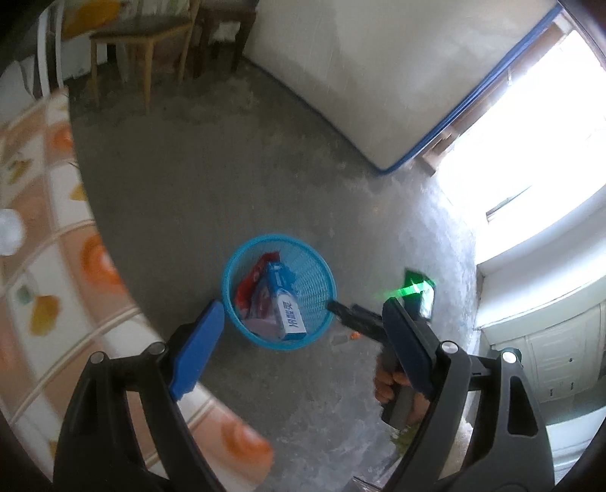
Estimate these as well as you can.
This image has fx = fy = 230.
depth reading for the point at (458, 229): 1.38 meters
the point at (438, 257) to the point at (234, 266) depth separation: 0.65 meters
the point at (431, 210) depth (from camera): 1.29 meters
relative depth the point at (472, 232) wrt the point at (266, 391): 0.95 meters
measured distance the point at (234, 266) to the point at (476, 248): 1.75 meters
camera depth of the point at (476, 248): 1.43 meters
